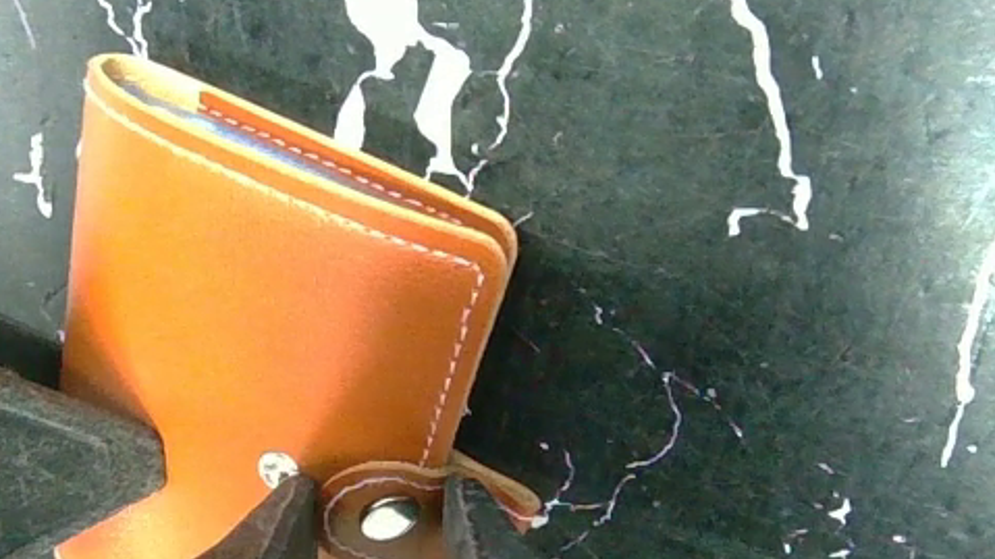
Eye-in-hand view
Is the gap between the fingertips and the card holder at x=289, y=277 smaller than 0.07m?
yes

